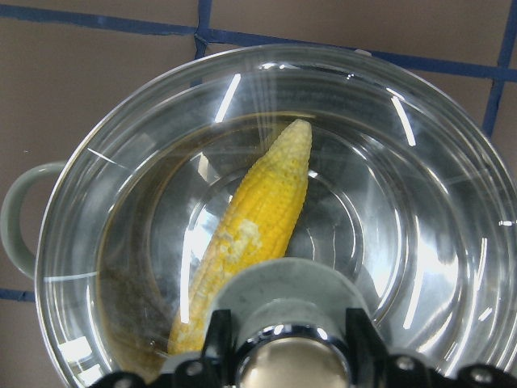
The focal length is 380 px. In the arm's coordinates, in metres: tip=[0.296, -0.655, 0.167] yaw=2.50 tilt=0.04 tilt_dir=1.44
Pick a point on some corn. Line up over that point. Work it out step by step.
Corn: pixel (254, 230)
Where the gripper would land: (288, 330)
Offset right in the picture ≈ -0.014 m
Offset up in the picture ≈ 0.027 m
Picture right, in the arm's axes = (cos(yaw), sin(yaw)) = (cos(2.50), sin(2.50)) = (-0.801, 0.598)
Picture up, in the arm's axes = (-sin(yaw), cos(yaw)) = (-0.598, -0.801)
Move = offset right × picture right + offset up × picture up = -0.014 × (-0.801, 0.598) + 0.027 × (-0.598, -0.801) = (-0.005, -0.030) m
New position = tip + move = (0.296, -0.655) + (-0.005, -0.030) = (0.291, -0.685) m
Length of the move = √((-0.005)² + (-0.030)²) = 0.030 m
Lined up before moving (within 0.02 m)? 0.030 ≥ 0.02, so no
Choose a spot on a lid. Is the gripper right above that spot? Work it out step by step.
Lid: pixel (408, 212)
Where the gripper would land: (288, 330)
Offset right in the picture ≈ 0.089 m
Offset up in the picture ≈ 0.031 m
Picture right, in the arm's axes = (cos(yaw), sin(yaw)) = (cos(2.50), sin(2.50)) = (-0.801, 0.598)
Picture up, in the arm's axes = (-sin(yaw), cos(yaw)) = (-0.598, -0.801)
Move = offset right × picture right + offset up × picture up = 0.089 × (-0.801, 0.598) + 0.031 × (-0.598, -0.801) = (-0.090, 0.028) m
New position = tip + move = (0.296, -0.655) + (-0.090, 0.028) = (0.206, -0.627) m
Length of the move = √((-0.090)² + 0.028²) = 0.094 m
Lined up (within 0.02 m)? 0.094 ≥ 0.02, so no
